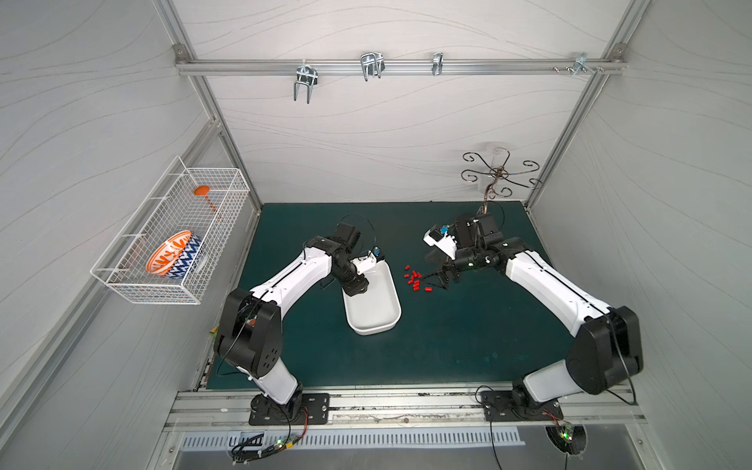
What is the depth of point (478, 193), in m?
1.066
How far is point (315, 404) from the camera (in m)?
0.754
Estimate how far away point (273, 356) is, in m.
0.481
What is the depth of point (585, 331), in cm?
43.2
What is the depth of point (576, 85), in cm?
89.6
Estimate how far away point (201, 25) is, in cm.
76.8
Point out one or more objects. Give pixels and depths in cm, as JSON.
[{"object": "orange ball on stick", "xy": [201, 190], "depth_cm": 81.2}, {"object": "white wire basket", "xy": [170, 251], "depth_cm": 66.2}, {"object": "orange white patterned bowl", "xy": [175, 259], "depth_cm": 58.3}, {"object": "aluminium cross rail", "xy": [184, 66], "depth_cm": 77.9}, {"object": "blue white patterned bowl", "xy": [187, 262], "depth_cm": 59.7}, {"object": "copper wire jewelry stand", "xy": [499, 176], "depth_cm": 87.9}]
